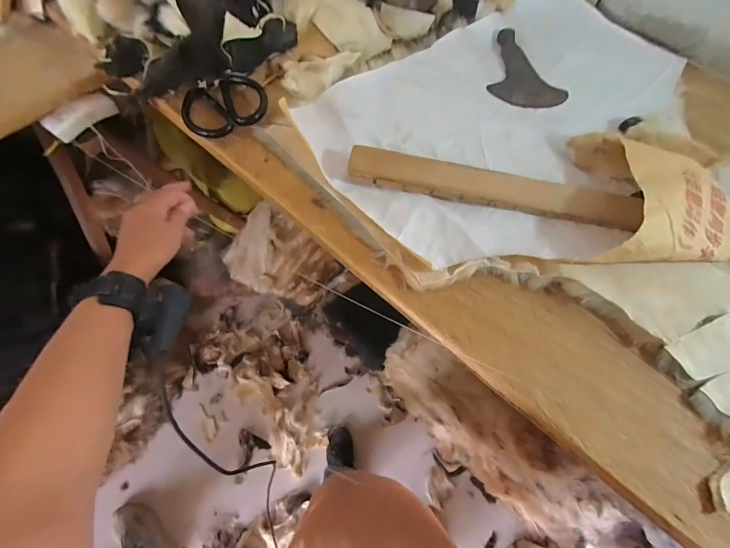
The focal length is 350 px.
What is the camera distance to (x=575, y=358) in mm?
346

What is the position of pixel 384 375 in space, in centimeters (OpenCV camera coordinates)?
(6.7, 34.1, 116.5)

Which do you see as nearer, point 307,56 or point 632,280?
point 632,280

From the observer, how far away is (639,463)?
1.005ft

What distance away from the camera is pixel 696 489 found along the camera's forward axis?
0.978 feet

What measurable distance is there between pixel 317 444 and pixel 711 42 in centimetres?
125.2

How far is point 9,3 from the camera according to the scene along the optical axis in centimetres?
51.1

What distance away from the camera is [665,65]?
51.7 centimetres

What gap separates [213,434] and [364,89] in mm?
1087

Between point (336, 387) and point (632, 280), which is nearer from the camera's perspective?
point (632, 280)

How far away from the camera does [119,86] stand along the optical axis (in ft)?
1.637

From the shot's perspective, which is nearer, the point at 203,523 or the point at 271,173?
the point at 271,173

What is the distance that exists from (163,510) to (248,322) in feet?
1.934

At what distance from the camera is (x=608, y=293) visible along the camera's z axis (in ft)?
1.192

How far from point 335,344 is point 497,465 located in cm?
60.0

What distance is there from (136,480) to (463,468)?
0.981 meters

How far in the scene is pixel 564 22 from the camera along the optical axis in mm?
551

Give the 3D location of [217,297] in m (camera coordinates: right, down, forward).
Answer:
(-0.538, 0.087, 1.260)

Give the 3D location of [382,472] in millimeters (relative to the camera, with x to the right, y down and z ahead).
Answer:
(53, 608, 1061)

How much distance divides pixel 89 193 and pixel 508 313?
100.8cm

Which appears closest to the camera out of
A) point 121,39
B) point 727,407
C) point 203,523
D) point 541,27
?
point 727,407

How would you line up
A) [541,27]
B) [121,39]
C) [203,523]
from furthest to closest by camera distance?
[203,523]
[541,27]
[121,39]

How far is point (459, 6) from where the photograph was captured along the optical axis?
554 millimetres
